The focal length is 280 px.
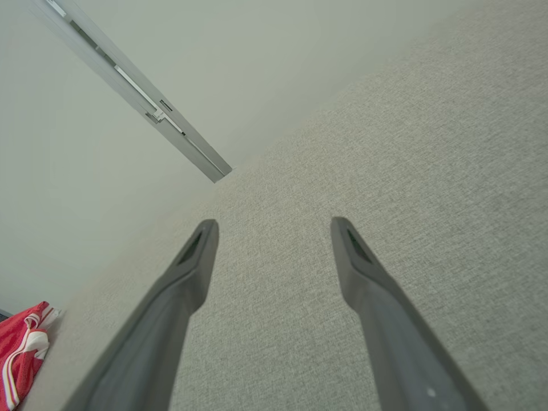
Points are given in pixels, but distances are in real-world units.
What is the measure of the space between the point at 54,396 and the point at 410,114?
0.534 m

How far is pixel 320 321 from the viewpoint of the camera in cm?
19.2

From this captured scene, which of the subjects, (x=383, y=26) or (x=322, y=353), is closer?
(x=322, y=353)

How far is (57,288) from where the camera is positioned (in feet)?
3.214

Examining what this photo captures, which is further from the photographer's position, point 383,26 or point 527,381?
point 383,26

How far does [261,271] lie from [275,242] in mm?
31

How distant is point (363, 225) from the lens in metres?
0.220

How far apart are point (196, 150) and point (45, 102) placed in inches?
14.96

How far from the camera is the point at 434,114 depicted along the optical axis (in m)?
0.254

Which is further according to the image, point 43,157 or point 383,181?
point 43,157

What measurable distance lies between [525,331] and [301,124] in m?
0.355

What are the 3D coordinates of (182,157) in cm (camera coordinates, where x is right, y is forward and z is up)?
(-25.7, 78.3, 13.4)

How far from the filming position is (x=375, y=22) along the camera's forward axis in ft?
2.183

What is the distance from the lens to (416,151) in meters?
0.237

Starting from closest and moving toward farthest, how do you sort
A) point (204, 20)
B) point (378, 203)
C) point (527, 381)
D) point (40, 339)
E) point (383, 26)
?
point (527, 381) < point (378, 203) < point (40, 339) < point (204, 20) < point (383, 26)

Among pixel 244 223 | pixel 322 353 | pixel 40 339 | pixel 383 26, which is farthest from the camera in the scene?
pixel 383 26

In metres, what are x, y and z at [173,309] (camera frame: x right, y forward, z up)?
(-0.026, 0.072, -0.027)

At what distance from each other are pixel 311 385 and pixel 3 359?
0.539 m

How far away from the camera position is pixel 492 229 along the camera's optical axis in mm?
167

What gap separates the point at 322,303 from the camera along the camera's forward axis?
0.199 metres

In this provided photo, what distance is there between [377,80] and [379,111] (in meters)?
0.089

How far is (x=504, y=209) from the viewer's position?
0.169 metres

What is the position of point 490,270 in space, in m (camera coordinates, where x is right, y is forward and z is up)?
(0.118, 0.156, -0.035)
